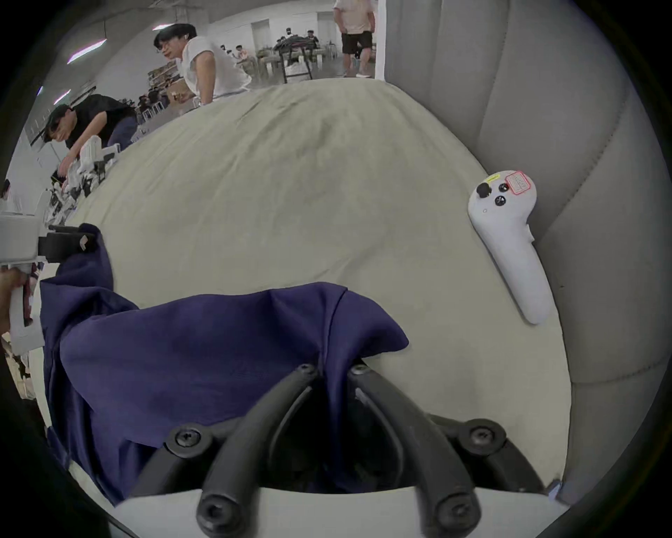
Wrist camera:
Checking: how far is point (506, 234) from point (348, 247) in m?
about 0.128 meters
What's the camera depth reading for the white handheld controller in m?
about 0.115 meters
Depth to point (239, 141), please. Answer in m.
about 0.230 meters
